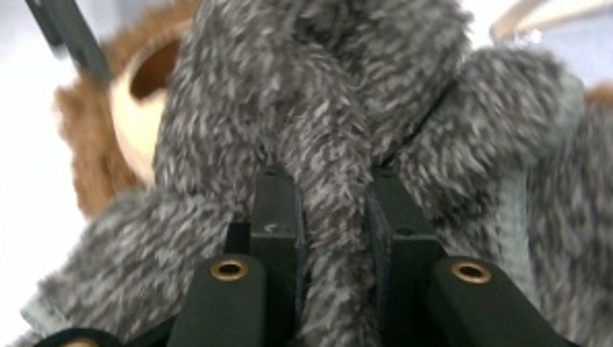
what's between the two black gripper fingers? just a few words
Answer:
some fuzzy grey fabric
Which is at less depth: the point at <25, 108> or the point at <242, 100>?
Answer:
The point at <242, 100>.
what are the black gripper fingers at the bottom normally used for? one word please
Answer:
grasping
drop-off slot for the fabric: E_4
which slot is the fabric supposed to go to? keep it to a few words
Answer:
slot E_4
Between the spot @ <327, 42> and the point at <593, 13>, which is at greater depth?
Answer:
The point at <593, 13>.
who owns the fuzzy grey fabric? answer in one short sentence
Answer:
i can't tell who owns it from the photo.
